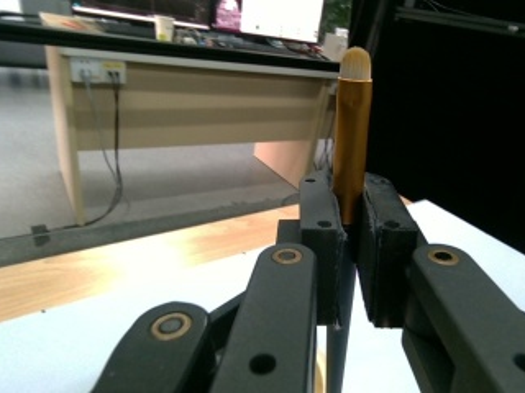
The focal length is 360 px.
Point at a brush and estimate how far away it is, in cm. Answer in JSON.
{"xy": [353, 123], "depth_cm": 9.1}
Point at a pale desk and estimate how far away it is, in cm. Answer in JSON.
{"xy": [181, 107], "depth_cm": 150.4}
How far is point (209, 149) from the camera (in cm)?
243.1
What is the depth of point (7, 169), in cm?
178.2
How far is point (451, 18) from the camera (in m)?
1.193
